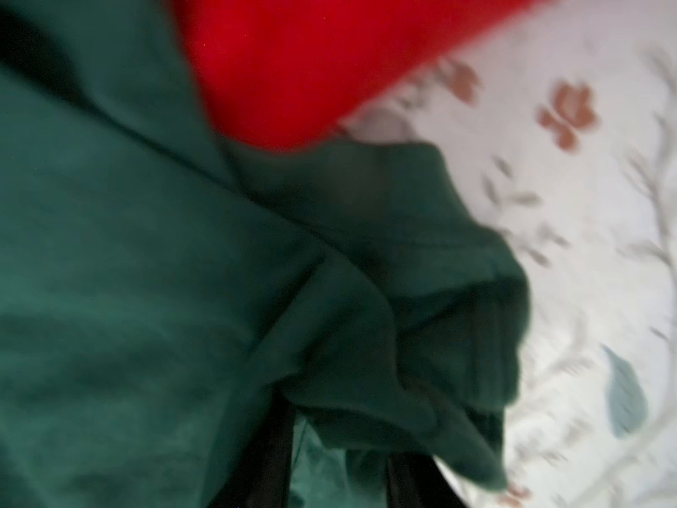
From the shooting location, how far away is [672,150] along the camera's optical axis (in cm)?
8.1

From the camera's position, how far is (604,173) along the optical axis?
83 millimetres

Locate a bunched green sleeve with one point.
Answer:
(429, 329)

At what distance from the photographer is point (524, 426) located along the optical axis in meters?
0.10

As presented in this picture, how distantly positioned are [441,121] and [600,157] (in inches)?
1.87

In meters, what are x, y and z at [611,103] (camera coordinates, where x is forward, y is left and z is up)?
(0.079, -0.076, 0.039)

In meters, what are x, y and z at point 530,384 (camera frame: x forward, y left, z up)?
(0.098, -0.066, -0.042)

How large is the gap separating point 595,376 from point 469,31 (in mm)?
110

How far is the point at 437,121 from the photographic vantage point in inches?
3.18

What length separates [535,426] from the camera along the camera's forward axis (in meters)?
0.10

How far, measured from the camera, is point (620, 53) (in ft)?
0.25

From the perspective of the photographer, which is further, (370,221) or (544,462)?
(544,462)

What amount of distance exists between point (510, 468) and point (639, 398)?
4.9 cm

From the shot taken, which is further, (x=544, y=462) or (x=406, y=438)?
(x=544, y=462)

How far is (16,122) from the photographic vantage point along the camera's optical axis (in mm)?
66

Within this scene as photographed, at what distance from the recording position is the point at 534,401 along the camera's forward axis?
0.10 meters

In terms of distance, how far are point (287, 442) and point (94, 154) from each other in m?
0.09
